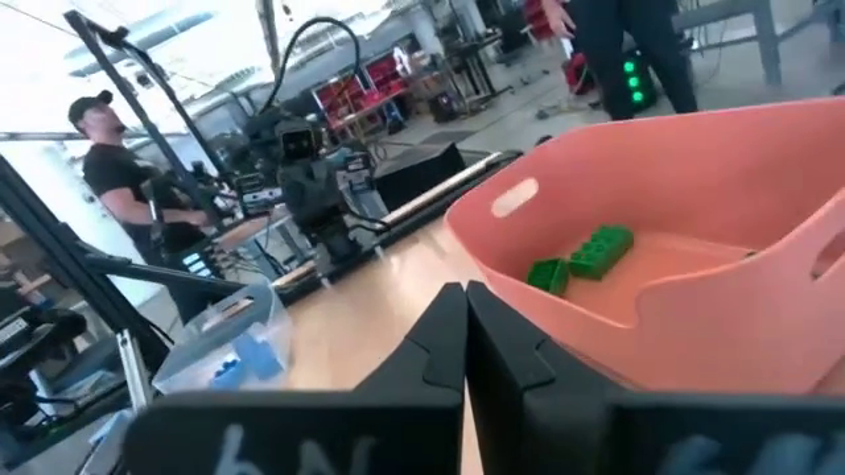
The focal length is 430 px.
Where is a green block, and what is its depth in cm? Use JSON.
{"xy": [549, 272], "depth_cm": 41.3}
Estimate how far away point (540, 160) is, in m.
0.442
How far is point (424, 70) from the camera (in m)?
5.457
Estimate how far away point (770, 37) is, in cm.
267.2
